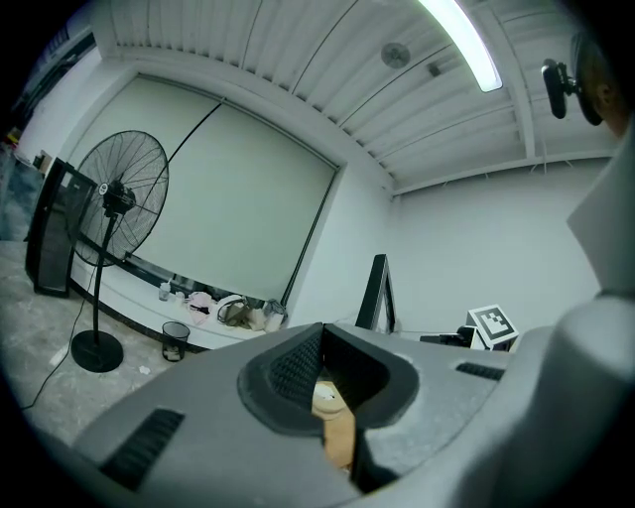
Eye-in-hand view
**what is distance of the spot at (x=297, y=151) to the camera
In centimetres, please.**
It's about 165.0 cm away.

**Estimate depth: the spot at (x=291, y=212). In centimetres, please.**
The spot at (x=291, y=212) sits about 165.4 cm away.

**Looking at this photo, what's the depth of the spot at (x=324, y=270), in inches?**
About 63.6 in.

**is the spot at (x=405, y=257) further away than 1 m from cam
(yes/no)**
Yes

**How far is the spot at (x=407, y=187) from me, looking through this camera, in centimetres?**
Around 196.6 cm.

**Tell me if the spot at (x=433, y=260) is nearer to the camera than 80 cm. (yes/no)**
No

